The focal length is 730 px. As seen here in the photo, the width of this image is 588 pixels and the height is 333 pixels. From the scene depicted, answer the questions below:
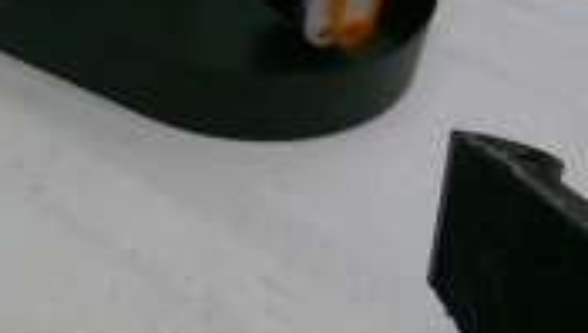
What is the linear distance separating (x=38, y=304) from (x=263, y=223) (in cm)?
8.0

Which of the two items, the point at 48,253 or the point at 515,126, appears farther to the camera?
the point at 515,126

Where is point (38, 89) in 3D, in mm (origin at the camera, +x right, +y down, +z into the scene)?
(-102, -32, 282)

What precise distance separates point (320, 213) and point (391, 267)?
0.099 ft

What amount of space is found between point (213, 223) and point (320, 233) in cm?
3.6

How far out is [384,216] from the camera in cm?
25.9

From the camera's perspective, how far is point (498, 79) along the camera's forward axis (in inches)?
13.27

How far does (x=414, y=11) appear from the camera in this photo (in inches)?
13.34

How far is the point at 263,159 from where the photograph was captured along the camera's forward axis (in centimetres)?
27.1

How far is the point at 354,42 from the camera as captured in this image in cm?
32.6

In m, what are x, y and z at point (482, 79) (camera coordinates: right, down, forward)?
(0.077, -0.036, 0.335)

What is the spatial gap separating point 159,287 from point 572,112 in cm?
19.4

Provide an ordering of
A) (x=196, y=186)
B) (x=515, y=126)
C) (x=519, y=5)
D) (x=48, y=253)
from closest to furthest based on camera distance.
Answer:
(x=48, y=253) → (x=196, y=186) → (x=515, y=126) → (x=519, y=5)

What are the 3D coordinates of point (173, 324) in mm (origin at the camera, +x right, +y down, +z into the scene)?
(-35, 46, 208)

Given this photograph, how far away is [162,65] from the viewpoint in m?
0.262

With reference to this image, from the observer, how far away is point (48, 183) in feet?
0.797

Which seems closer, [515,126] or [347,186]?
[347,186]

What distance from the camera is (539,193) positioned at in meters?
0.096

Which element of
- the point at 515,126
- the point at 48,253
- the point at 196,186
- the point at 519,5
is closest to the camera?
the point at 48,253

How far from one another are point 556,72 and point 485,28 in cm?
4.0

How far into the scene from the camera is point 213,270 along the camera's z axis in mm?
227

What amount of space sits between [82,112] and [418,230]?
0.428 feet

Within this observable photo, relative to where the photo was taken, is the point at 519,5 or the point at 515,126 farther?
the point at 519,5
